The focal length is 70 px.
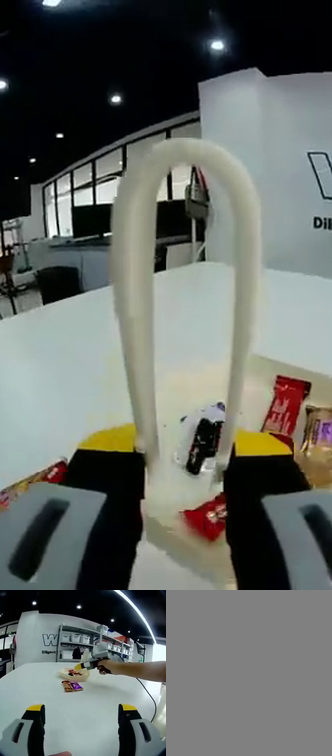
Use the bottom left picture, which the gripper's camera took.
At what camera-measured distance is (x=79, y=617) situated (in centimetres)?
248.6

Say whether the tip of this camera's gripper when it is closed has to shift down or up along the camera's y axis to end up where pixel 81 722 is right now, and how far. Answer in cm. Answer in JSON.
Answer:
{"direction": "down", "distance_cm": 6.7}

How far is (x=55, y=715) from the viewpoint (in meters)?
0.153

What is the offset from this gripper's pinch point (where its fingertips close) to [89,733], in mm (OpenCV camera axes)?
(22, 77, -10)

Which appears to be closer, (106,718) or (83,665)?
(106,718)

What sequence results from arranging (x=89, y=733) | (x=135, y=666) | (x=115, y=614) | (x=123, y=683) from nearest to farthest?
1. (x=89, y=733)
2. (x=135, y=666)
3. (x=123, y=683)
4. (x=115, y=614)

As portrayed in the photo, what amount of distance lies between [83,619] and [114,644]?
203.2 centimetres

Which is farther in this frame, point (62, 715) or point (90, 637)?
point (90, 637)

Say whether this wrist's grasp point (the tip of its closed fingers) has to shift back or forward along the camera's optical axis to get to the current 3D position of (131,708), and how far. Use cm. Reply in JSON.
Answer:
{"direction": "back", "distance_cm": 4.4}

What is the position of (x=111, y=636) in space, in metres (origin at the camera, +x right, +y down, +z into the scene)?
(1.290, -1.652, 2.848)

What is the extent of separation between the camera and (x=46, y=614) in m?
1.824

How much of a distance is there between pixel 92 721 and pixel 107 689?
0.705ft

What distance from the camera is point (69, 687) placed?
298 millimetres

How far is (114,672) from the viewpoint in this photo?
0.992ft

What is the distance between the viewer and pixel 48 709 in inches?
6.69

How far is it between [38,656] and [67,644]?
1.173m

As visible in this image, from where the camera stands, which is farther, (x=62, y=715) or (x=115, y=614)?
(x=115, y=614)

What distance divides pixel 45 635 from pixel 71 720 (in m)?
2.741

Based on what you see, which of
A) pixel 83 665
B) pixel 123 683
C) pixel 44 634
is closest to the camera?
pixel 83 665

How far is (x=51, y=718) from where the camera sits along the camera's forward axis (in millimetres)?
141

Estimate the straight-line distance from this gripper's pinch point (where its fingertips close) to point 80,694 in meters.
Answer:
0.151

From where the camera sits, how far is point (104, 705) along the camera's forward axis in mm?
215

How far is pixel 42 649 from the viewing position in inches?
86.29

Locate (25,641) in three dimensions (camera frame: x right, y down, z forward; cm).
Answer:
(-192.5, -105.9, 171.2)

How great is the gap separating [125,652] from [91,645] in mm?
2291

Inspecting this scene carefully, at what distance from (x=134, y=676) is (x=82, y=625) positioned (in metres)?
3.145

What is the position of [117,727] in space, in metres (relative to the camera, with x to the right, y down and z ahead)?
(0.084, 0.130, 0.126)
